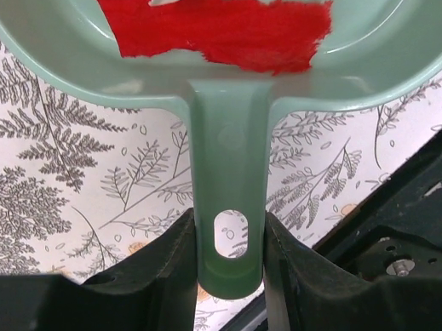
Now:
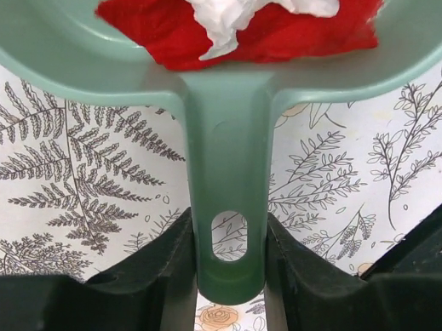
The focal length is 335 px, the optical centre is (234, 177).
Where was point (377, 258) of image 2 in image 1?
[361, 199]
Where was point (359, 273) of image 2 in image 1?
[343, 216]
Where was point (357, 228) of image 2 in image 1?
[342, 166]
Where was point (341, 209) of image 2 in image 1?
[327, 144]
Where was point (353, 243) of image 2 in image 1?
[338, 183]
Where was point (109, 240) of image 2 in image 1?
[86, 175]
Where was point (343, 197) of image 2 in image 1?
[329, 131]
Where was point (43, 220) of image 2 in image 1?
[14, 152]
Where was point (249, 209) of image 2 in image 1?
moved
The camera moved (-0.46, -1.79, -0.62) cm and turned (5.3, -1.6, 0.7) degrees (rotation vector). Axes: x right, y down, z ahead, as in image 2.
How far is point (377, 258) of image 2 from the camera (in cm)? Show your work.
In image 1: (361, 199)
Lens distortion: small
Corrected for the turn = (361, 199) rotated by (-5.3, 1.6, -0.7) degrees = (374, 229)
Shift in y = 229 - 258 = -29 px
Pixels from centre = 229 - 177 = 52 px
Depth = (focal length * move down - pixels from centre * move ahead) / shift = (335 * (-1.79) - 52 * (-0.62)) / (-29) = (-599.65 - (-32.24)) / (-29) = -567.41 / (-29) = 19.6 cm
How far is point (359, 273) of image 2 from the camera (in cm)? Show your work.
In image 1: (343, 216)
Lens distortion: small
Corrected for the turn = (343, 216) rotated by (-5.3, 1.6, -0.7) degrees = (356, 247)
Shift in y = 247 - 273 = -26 px
Pixels from centre = 247 - 177 = 70 px
Depth = (focal length * move down - pixels from centre * move ahead) / shift = (335 * (-1.79) - 70 * (-0.62)) / (-26) = (-599.65 - (-43.4)) / (-26) = -556.25 / (-26) = 21.4 cm
